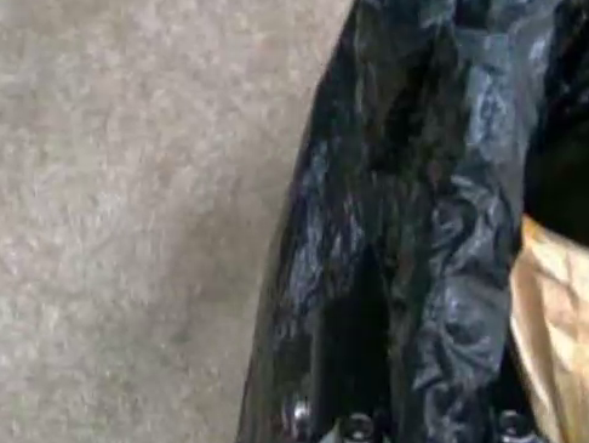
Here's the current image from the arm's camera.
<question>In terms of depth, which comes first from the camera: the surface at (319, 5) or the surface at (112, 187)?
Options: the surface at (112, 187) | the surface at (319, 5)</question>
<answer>the surface at (112, 187)</answer>
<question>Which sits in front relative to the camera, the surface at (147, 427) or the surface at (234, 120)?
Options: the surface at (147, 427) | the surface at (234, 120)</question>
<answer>the surface at (147, 427)</answer>
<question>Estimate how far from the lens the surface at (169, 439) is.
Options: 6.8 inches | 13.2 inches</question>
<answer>13.2 inches</answer>
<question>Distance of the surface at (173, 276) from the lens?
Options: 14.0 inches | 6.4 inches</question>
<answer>14.0 inches</answer>
